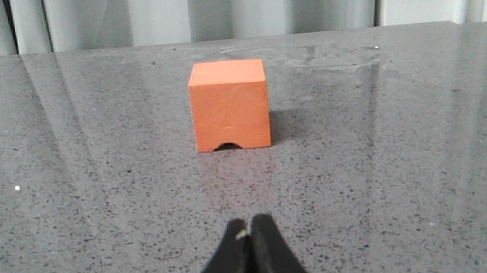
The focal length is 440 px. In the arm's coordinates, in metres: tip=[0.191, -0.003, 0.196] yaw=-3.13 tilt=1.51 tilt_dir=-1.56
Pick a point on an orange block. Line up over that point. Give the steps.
Orange block: at (229, 105)
Going straight down, the gripper lands: below the picture
Error right in the picture: about -0.023 m
Error up in the picture: about 0.233 m
Picture right, in the arm's axes = (cos(yaw), sin(yaw)) = (cos(-3.13), sin(-3.13)) = (-1.000, -0.012)
Picture up, in the arm's axes = (-sin(yaw), cos(yaw)) = (0.012, -1.000)
Move = error right * picture right + error up * picture up = -0.023 * (-1.000, -0.012) + 0.233 * (0.012, -1.000) = (0.026, -0.233) m
Goal = tip + move = (0.191, -0.003) + (0.026, -0.233) = (0.217, -0.236) m
Length of the move = sqrt(0.026^2 + (-0.233)^2) = 0.234 m
Lined up before moving (within 0.02 m)? 0.234 >= 0.02, so no
